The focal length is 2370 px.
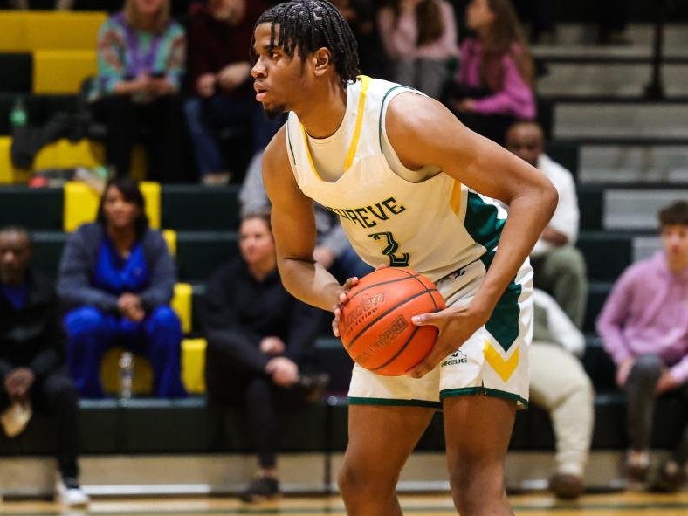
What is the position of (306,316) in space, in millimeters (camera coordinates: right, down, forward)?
(-173, 267, 10804)

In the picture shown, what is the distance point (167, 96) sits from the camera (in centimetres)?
1282

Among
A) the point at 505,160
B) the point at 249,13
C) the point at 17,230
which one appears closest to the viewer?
the point at 505,160

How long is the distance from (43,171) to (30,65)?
1534mm

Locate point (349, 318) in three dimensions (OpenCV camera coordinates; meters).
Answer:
(0.01, 0.14, 5.45)

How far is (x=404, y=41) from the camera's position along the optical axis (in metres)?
13.5

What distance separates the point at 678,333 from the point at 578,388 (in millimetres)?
702

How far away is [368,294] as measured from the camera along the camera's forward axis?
5.42 meters

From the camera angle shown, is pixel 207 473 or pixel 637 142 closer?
pixel 207 473

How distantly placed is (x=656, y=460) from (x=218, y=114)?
10.5ft

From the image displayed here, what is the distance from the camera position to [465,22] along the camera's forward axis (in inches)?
597

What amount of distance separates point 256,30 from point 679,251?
5.96 metres

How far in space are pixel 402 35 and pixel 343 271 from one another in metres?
2.50

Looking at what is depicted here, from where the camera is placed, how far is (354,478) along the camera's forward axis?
578 cm

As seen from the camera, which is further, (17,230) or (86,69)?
(86,69)

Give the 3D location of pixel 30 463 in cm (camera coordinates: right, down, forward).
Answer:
(-139, 91, 1047)

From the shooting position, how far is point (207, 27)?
515 inches

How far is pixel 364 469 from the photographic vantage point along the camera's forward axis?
5.76 metres

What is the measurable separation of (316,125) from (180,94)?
7.65m

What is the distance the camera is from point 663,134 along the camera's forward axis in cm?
1490

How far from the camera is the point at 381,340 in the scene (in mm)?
5318

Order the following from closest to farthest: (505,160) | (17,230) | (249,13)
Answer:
(505,160)
(17,230)
(249,13)

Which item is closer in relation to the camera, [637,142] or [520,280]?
[520,280]
